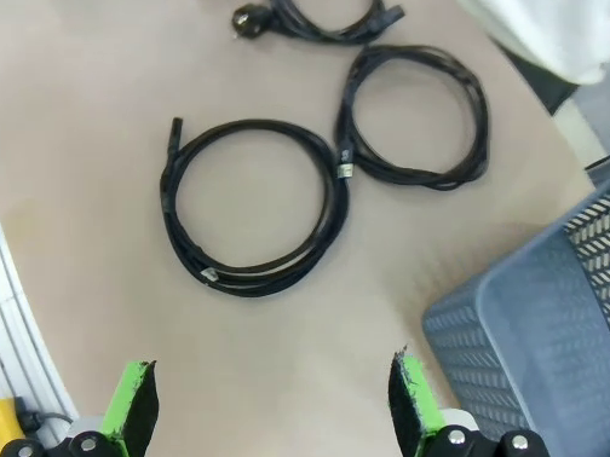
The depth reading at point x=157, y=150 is 15.6 inches.
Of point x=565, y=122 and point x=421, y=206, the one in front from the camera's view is point x=421, y=206.
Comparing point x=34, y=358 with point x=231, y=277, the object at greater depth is point x=34, y=358.
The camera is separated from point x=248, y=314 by 14.3 inches.
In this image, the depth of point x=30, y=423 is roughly 16.0 inches.
